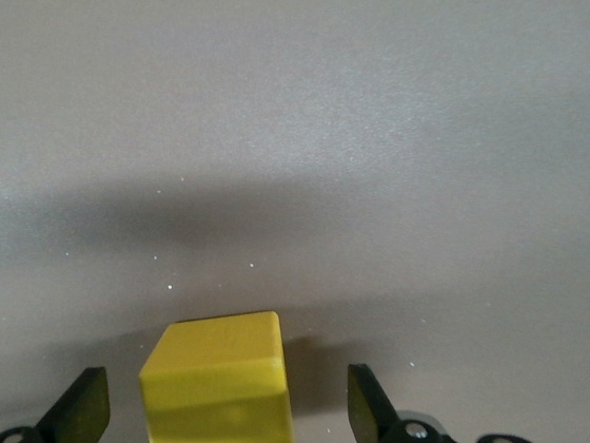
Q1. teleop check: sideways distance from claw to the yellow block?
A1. Left 0.3 centimeters.

